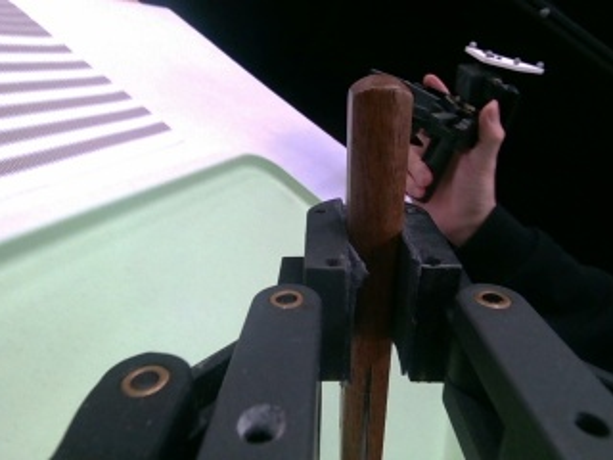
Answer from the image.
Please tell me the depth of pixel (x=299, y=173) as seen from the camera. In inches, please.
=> 17.8 inches
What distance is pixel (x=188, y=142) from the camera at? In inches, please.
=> 14.7 inches
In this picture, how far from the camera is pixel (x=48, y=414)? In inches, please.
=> 6.5 inches
